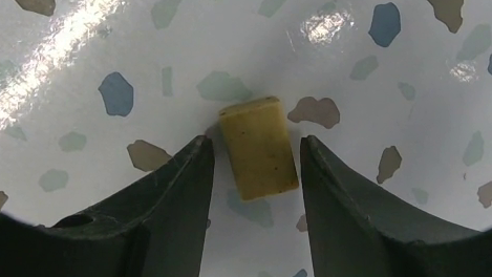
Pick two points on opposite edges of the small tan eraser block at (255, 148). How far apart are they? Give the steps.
Actual size ~ 2.2 cm
Edges: (228, 155), (290, 141)
Size in pixels = sqrt((290 - 228)**2 + (155 - 141)**2) = 64 px
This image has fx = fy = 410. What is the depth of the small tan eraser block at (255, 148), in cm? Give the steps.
Distance from the camera = focal length * actual size / size in pixels = 410 * 2.2 / 64 = 14.1 cm
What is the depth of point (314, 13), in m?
0.148
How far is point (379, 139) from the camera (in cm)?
15.8
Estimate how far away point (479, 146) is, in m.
0.162
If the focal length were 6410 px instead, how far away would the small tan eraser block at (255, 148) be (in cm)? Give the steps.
Distance from the camera = focal length * actual size / size in pixels = 6410 * 2.2 / 64 = 220.3 cm
